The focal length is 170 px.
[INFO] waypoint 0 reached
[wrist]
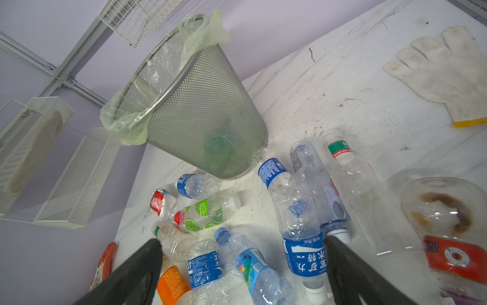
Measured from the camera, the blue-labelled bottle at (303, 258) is 0.244 m away.
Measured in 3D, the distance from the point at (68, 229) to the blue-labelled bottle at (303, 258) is 0.771 m.
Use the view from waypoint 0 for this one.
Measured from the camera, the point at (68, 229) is 0.585 m away.
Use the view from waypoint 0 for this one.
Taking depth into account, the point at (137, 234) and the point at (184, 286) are 0.335 m apart.
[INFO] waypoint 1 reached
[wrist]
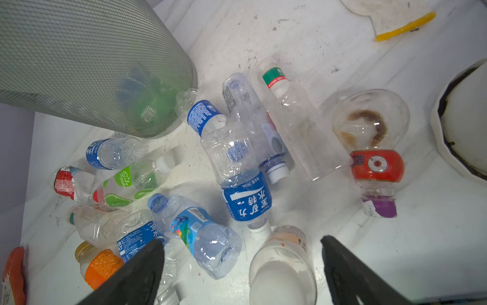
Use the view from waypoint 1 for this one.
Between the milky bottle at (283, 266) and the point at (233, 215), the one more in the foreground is the milky bottle at (283, 266).
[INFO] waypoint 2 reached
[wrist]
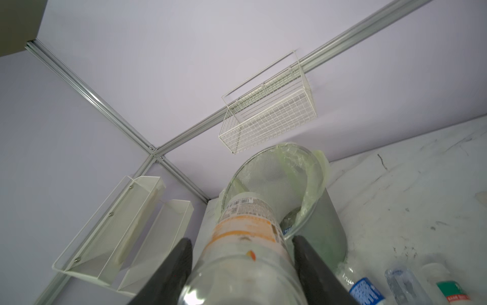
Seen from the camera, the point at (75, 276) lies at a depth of 0.487 m.
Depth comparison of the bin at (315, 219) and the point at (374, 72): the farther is the point at (374, 72).
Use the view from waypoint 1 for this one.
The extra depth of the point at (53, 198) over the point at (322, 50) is 0.187 m.
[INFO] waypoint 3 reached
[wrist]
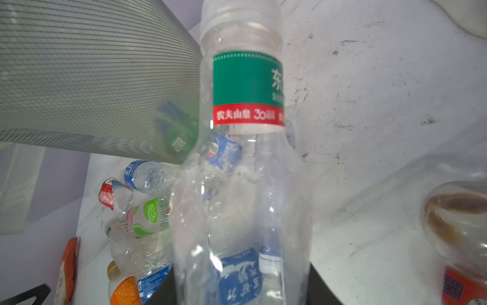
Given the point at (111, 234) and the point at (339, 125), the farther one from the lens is the point at (111, 234).
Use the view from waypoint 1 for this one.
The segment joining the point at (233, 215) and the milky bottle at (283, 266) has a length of 0.109 m.
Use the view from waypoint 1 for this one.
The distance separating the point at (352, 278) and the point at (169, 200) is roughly 0.291 m.
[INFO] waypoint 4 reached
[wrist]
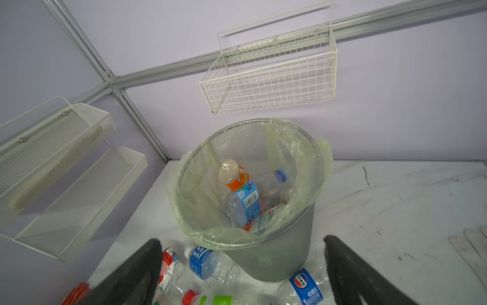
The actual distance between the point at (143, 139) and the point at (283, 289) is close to 0.748 m.
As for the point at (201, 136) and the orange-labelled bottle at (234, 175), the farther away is the point at (201, 136).
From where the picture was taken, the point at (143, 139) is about 0.781 m away.
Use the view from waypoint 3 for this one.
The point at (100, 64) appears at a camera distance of 0.153 m.
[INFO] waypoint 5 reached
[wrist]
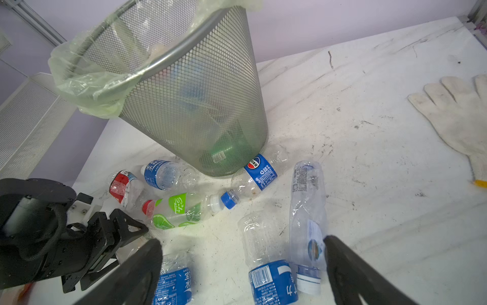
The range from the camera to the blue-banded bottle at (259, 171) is 0.319 m.
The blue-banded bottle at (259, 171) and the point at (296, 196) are 0.076 m apart.
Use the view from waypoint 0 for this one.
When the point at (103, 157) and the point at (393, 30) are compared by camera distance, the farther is the point at (103, 157).
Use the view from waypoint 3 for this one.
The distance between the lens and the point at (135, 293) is 0.313 m.
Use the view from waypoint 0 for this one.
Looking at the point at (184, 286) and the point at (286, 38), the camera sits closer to the point at (184, 286).
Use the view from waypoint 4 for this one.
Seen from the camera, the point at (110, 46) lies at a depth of 0.566 m.
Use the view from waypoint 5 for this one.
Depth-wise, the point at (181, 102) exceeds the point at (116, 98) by 0.029 m.
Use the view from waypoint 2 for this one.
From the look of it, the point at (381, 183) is 0.526 m from the camera.
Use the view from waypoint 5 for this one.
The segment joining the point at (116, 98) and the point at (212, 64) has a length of 0.099 m.
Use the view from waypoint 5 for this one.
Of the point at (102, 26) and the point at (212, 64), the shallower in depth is the point at (212, 64).
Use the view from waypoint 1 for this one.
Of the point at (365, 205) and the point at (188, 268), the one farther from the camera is the point at (188, 268).
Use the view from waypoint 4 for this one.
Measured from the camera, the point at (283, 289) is 0.364 m away.
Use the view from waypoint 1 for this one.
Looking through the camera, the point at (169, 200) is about 0.301 m away.
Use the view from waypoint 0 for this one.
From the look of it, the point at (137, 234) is 0.595 m from the camera.
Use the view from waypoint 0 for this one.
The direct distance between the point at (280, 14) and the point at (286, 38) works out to 0.070 m.
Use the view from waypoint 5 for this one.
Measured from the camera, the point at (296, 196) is 0.282 m away.
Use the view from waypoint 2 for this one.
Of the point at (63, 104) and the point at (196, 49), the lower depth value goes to the point at (196, 49).
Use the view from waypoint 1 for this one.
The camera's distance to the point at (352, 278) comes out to 0.068 m.
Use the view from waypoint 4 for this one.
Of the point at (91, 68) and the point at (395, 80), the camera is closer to the point at (395, 80).
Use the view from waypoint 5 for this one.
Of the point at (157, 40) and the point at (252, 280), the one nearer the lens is the point at (252, 280).
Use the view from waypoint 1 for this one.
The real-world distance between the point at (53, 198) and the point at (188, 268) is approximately 0.480 m.
